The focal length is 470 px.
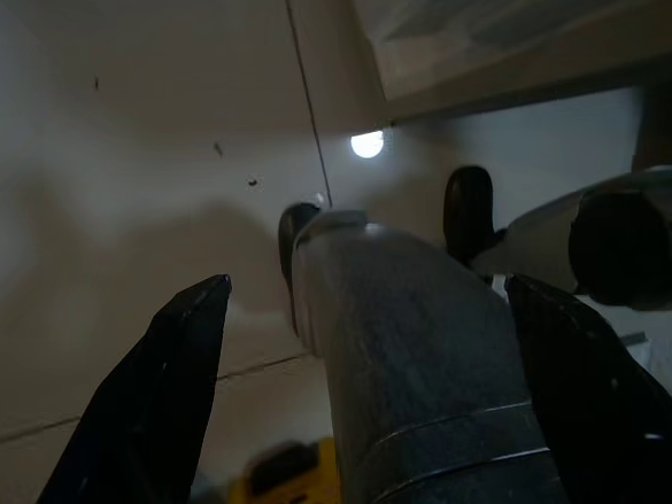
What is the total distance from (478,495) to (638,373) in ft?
0.137

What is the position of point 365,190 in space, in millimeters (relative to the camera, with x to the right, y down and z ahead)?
(40, -82, 615)

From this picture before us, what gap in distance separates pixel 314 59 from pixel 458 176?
23.9 cm

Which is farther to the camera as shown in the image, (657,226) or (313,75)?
(313,75)

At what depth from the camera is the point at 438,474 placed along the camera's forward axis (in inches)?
3.97

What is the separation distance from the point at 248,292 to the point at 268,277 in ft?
0.104

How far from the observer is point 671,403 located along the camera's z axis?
71mm

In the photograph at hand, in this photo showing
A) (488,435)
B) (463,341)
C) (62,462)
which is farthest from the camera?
(463,341)

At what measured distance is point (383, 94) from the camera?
1.857 feet

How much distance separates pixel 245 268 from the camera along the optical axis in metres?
0.604

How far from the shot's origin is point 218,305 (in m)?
0.107

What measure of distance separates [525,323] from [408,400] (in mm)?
37

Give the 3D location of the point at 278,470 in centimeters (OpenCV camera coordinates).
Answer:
(-7.9, 30.0, 64.5)

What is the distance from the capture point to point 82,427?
0.069 metres

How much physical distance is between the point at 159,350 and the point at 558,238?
0.392 meters

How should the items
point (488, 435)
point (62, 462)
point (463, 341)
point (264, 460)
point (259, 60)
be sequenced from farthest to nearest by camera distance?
1. point (264, 460)
2. point (259, 60)
3. point (463, 341)
4. point (488, 435)
5. point (62, 462)

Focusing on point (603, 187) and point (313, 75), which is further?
point (313, 75)

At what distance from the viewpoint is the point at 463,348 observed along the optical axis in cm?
13.4

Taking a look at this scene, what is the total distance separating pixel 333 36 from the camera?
1.869 feet

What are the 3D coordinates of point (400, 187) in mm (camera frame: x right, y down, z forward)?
(87, -87, 624)

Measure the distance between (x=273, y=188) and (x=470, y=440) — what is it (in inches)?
20.19

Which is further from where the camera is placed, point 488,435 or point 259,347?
point 259,347

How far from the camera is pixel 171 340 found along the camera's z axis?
8.2 cm
